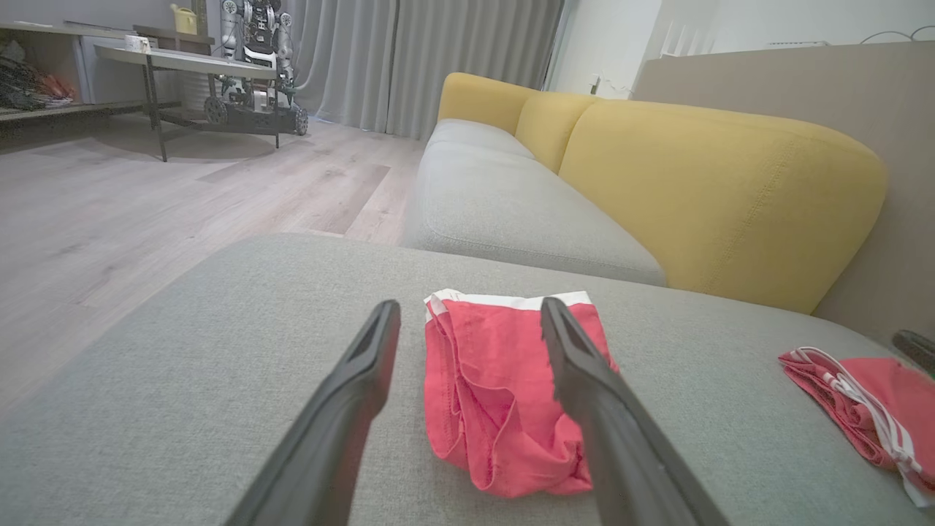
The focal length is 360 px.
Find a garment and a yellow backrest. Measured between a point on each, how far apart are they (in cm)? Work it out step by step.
Garment: at (505, 433), depth ≈ 21.0 cm
Yellow backrest: at (745, 192), depth ≈ 67.0 cm
Gap in the image plane ≈ 57.2 cm
Depth gap = 67.0 - 21.0 = 46.0 cm
Distance = √(gap in the image plane² + depth gap²) = √(57.2² + 46.0²) = 73.4 cm
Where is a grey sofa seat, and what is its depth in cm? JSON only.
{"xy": [137, 444], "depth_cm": 20.5}
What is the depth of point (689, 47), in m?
1.63
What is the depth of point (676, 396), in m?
0.32
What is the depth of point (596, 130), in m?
1.37
